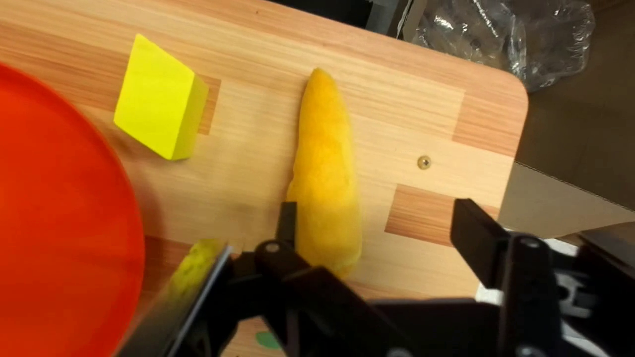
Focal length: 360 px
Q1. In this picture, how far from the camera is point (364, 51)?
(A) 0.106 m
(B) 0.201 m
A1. (B)

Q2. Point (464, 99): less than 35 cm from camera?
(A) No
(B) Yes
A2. (B)

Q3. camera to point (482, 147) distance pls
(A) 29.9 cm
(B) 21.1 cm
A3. (B)

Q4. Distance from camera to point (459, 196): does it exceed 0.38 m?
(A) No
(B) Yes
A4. (A)

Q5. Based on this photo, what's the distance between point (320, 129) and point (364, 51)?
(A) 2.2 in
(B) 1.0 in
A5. (A)

